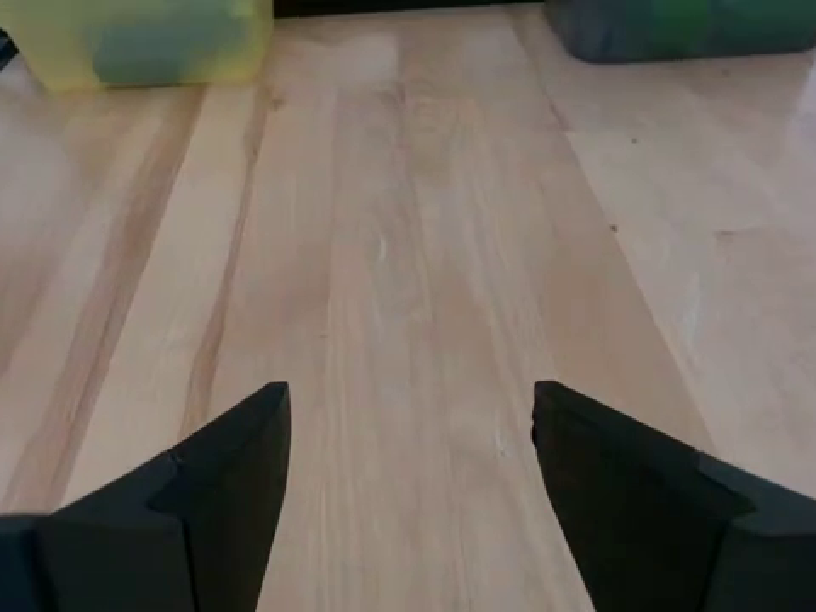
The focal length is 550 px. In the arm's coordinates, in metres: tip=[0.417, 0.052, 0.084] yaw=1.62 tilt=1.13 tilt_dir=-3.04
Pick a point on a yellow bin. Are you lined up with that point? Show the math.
Yellow bin: pixel (94, 43)
Spot straight below the gripper: (418, 561)
Gap right in the picture: about -0.194 m
Gap up in the picture: about 0.329 m
Picture right, in the arm's axes = (cos(yaw), sin(yaw)) = (cos(1.62), sin(1.62)) = (-0.049, 0.999)
Picture up, in the arm's axes = (-sin(yaw), cos(yaw)) = (-0.999, -0.049)
Move = gap right * picture right + gap up * picture up = -0.194 * (-0.049, 0.999) + 0.329 * (-0.999, -0.049) = (-0.319, -0.210) m
Goal = tip + move = (0.417, 0.052) + (-0.319, -0.210) = (0.098, -0.158) m
Length of the move = sqrt((-0.319)^2 + (-0.210)^2) = 0.382 m
Lined up (within 0.02 m)? 0.382 >= 0.02, so no
